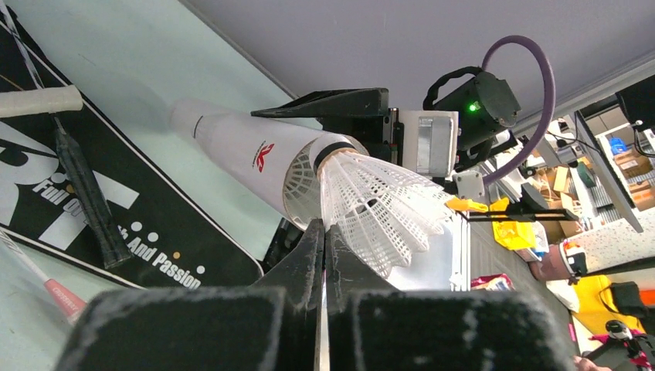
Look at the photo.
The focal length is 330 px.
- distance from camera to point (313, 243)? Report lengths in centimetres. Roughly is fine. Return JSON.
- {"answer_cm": 11}
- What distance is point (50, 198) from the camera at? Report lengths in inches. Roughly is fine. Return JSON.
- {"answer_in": 15}
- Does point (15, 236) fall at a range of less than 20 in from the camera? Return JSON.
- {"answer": true}
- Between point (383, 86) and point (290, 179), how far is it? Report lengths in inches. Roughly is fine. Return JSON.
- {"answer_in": 25}
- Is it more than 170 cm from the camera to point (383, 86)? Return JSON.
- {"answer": false}
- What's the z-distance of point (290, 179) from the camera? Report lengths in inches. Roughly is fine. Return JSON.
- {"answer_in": 8}
